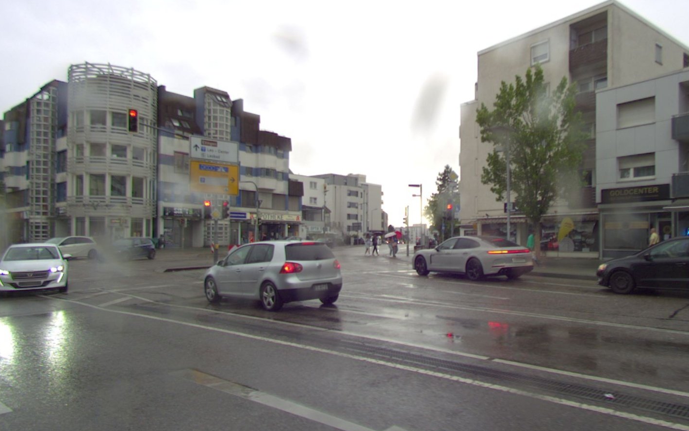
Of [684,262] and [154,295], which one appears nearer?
[684,262]

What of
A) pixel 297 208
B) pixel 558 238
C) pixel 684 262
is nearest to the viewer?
pixel 684 262

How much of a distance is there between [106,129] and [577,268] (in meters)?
46.6

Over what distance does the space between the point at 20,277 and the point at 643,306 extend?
1628 cm

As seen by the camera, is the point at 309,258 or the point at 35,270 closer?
the point at 309,258

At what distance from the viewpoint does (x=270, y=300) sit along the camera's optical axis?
10.0 metres

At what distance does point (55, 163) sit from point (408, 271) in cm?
5328

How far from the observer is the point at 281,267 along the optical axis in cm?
1001

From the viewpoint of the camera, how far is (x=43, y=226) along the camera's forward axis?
5719 cm

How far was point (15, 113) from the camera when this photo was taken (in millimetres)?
65513

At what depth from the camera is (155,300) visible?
12069mm

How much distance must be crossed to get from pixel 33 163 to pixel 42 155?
4.61 ft

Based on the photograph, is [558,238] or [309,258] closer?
[309,258]

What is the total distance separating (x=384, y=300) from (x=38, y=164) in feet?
189

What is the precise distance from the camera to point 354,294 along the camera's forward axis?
11.8 m

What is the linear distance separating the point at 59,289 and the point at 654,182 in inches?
996

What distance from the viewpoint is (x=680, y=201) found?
67.0ft

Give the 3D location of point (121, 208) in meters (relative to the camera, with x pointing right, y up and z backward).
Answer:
(-21.60, 0.61, -49.25)

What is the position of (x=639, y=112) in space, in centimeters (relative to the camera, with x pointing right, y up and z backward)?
(1521, 512, -2392)

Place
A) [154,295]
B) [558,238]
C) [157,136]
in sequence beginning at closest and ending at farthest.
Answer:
[154,295] → [558,238] → [157,136]

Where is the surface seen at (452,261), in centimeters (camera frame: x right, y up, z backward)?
(370, -151, -1611)

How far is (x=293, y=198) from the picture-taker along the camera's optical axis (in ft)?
224

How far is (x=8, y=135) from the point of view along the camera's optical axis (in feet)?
214
